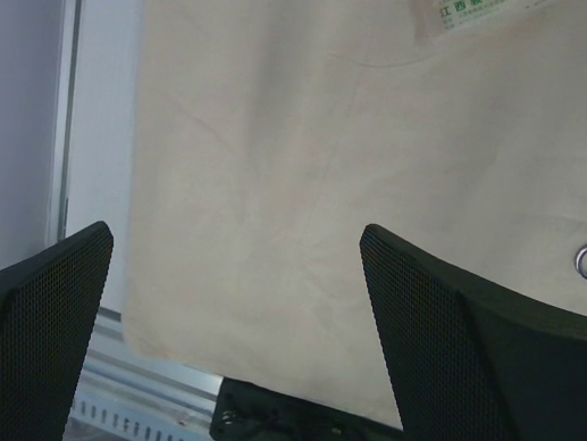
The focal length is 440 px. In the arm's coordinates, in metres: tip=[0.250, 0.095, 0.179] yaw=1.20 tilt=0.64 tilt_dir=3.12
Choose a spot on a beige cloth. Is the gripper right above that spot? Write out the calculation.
Beige cloth: pixel (298, 123)
Where the gripper would land: (297, 139)
Error right in the image ≈ 0.000 m
Error up in the image ≈ 0.012 m
Image right, in the arm's axes = (cos(yaw), sin(yaw)) = (cos(1.20), sin(1.20)) = (0.362, 0.932)
Image up, in the arm's axes = (-sin(yaw), cos(yaw)) = (-0.932, 0.362)
Move = error right × image right + error up × image up = 0.000 × (0.362, 0.932) + 0.012 × (-0.932, 0.362) = (-0.011, 0.004) m
Goal = tip + move = (0.250, 0.095) + (-0.011, 0.004) = (0.239, 0.099) m
Distance to move = √((-0.011)² + 0.004²) = 0.012 m
Lined up (within 0.02 m)? 0.012 < 0.02, so yes
